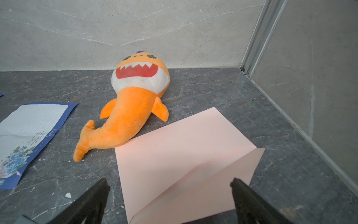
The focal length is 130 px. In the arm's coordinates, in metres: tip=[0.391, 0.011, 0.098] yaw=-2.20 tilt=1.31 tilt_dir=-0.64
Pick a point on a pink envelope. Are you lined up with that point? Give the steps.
Pink envelope: pixel (174, 145)
Where the gripper would land if lowered straight down: (171, 213)
Error right in the picture: about 0.004 m
Error up in the picture: about 0.088 m
Picture right, in the arm's axes = (cos(yaw), sin(yaw)) = (cos(-2.20), sin(-2.20)) = (-0.589, -0.808)
Picture up, in the arm's axes = (-sin(yaw), cos(yaw)) = (0.808, -0.589)
Move = error right * picture right + error up * picture up = 0.004 * (-0.589, -0.808) + 0.088 * (0.808, -0.589) = (0.069, -0.055) m
Goal = tip + move = (0.391, 0.011) + (0.069, -0.055) = (0.460, -0.044) m
Distance to move = sqrt(0.069^2 + (-0.055)^2) = 0.088 m
Lined up (within 0.02 m)? 0.088 >= 0.02, so no
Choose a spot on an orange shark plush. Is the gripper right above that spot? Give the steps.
Orange shark plush: pixel (126, 116)
Where the gripper would land if lowered straight down: (171, 213)
Error right in the picture: about -0.070 m
Error up in the picture: about 0.100 m
Picture right, in the arm's axes = (cos(yaw), sin(yaw)) = (cos(-2.20), sin(-2.20)) = (-0.589, -0.808)
Picture up, in the arm's axes = (-sin(yaw), cos(yaw)) = (0.808, -0.589)
Move = error right * picture right + error up * picture up = -0.070 * (-0.589, -0.808) + 0.100 * (0.808, -0.589) = (0.122, -0.002) m
Goal = tip + move = (0.391, 0.011) + (0.122, -0.002) = (0.513, 0.009) m
Distance to move = sqrt(0.122^2 + (-0.002)^2) = 0.122 m
Lined up (within 0.02 m)? 0.122 >= 0.02, so no
